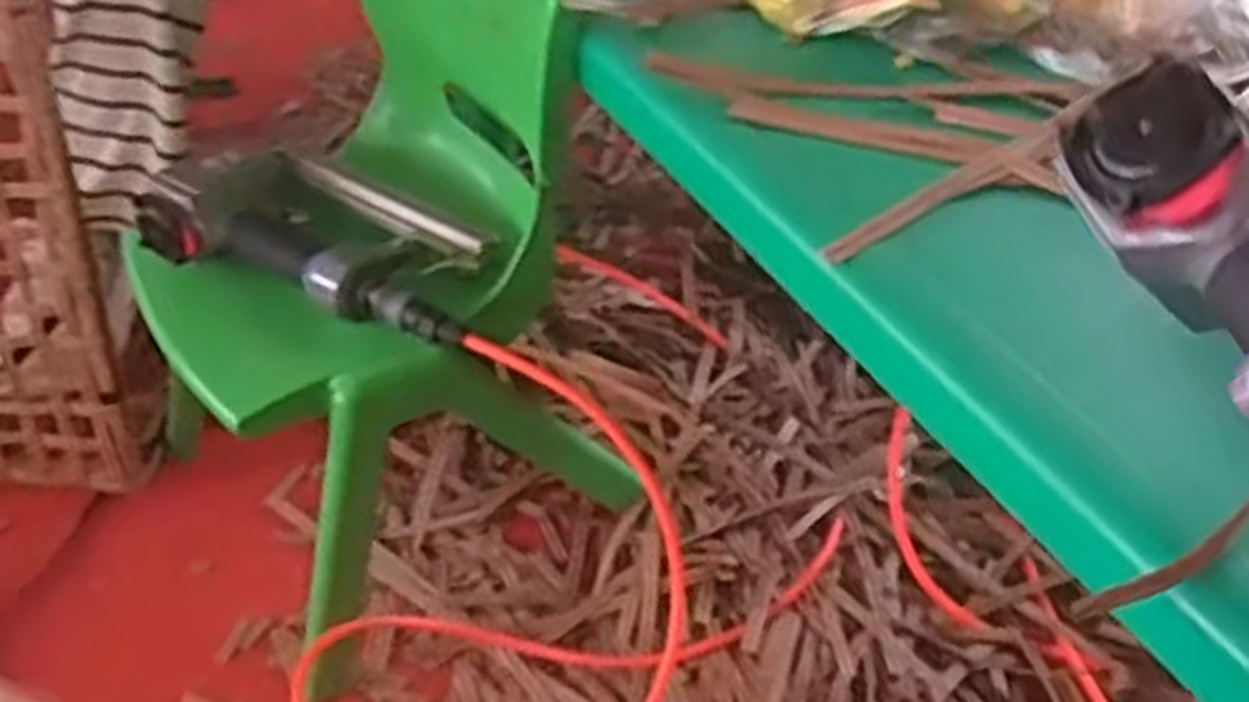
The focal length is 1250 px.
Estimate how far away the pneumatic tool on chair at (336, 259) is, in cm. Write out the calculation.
Edges: (137, 221), (466, 330)
True size ~ 26.2 cm
Apparent size = sqrt((466 - 137)**2 + (330 - 221)**2) = 347 px
Distance from the camera = focal length * true size / apparent size = 1250 * 26.2 / 347 = 94.4 cm
